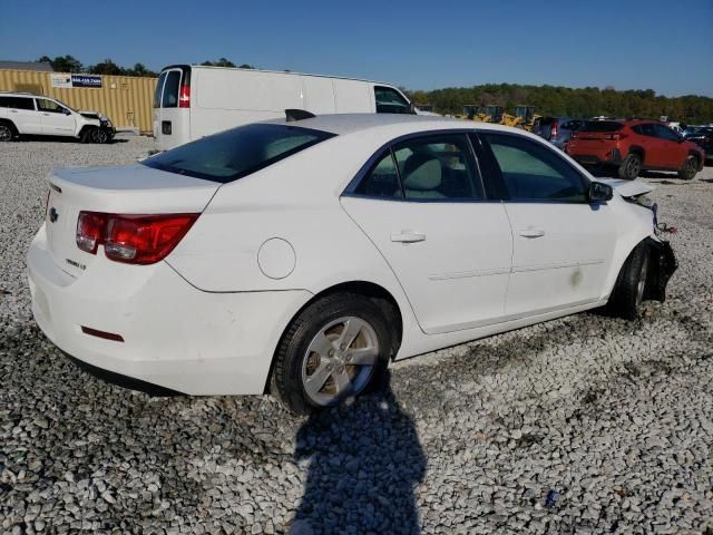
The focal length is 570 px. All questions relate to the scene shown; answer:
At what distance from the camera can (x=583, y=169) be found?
4.09 meters

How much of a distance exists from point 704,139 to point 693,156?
14.8 ft

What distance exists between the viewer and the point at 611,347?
4.15 m

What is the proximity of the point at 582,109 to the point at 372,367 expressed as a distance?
2858 inches

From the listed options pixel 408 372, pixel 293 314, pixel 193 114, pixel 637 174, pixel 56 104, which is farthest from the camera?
pixel 56 104

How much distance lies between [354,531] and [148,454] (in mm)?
1033

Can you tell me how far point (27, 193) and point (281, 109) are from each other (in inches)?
209

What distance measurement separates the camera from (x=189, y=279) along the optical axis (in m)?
2.41

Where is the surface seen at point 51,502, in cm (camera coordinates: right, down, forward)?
(-122, 94, 229)

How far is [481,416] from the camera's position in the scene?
3.15m

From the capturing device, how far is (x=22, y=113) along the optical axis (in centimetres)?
1947

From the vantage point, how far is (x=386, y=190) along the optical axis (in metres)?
3.04

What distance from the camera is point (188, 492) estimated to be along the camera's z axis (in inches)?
94.8

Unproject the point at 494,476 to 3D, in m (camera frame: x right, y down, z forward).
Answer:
(0.64, 0.97, 2.64)

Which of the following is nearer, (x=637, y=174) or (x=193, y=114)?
(x=193, y=114)

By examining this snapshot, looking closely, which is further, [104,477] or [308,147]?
[308,147]

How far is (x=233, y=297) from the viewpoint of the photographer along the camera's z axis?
2490 millimetres

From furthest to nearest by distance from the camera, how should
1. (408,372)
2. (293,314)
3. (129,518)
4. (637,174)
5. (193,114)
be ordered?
1. (637,174)
2. (193,114)
3. (408,372)
4. (293,314)
5. (129,518)

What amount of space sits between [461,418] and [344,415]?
2.10 feet

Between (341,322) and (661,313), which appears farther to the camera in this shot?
(661,313)

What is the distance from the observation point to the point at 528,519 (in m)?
2.37

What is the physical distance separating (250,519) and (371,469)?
0.62m

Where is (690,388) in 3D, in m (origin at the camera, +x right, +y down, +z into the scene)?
(2.10, 0.76, 3.59)
